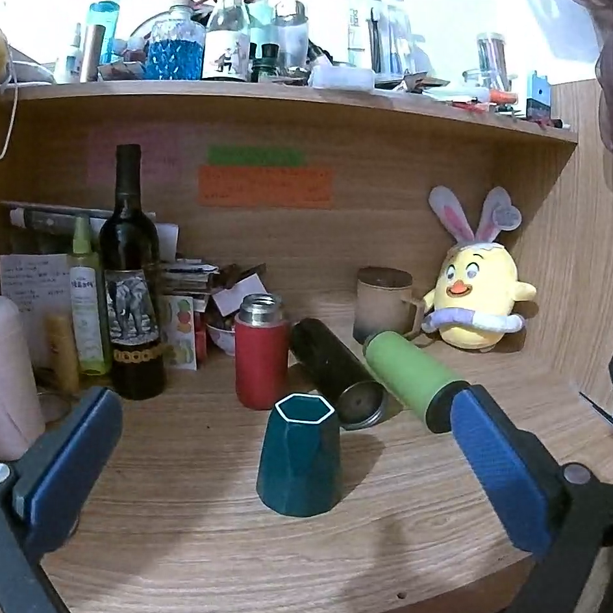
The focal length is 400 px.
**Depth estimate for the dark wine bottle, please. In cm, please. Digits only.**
40.8

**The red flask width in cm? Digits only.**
5.8

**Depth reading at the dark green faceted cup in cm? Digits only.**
27.9

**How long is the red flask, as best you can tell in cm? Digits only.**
13.6

